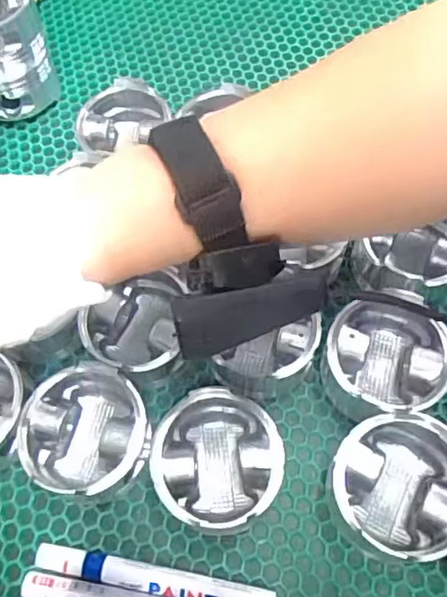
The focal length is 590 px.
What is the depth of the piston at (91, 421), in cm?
37.7
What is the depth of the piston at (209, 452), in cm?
36.8
